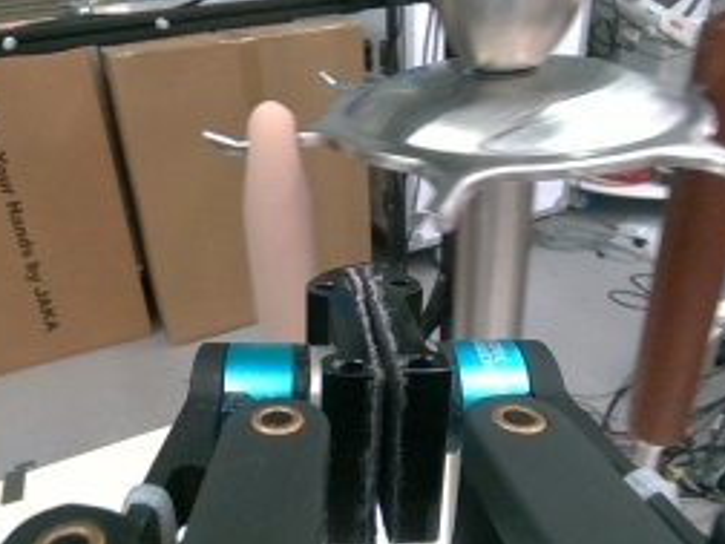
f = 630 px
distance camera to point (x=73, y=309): 1.84 m
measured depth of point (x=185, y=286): 1.90 m
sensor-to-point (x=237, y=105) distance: 1.78 m
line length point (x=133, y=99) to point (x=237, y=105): 0.29 m
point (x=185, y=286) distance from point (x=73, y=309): 0.35 m
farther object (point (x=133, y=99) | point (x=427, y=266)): point (x=427, y=266)
